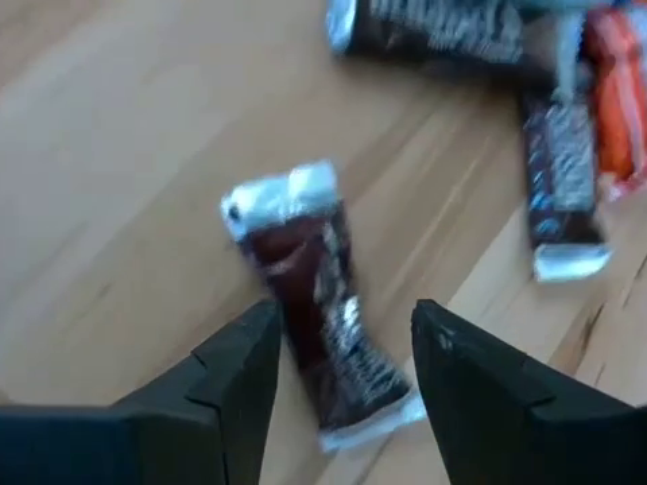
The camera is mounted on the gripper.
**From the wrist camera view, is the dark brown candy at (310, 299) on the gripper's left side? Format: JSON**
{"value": true}

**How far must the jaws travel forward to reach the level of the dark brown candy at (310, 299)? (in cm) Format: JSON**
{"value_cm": 0.6}

